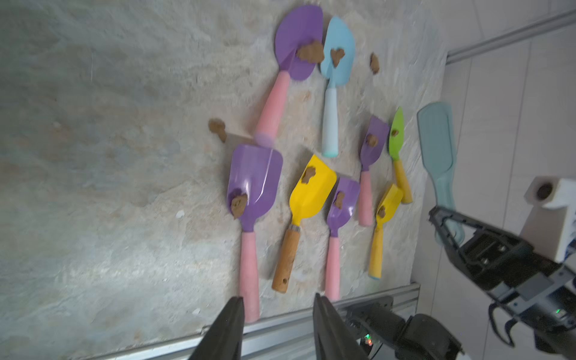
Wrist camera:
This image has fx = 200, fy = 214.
To place the pink trowel handle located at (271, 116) at the purple hand trowel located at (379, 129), the robot would have to move it horizontally to the right in the image.
toward the purple hand trowel, the camera-relative depth direction for the pink trowel handle: farther
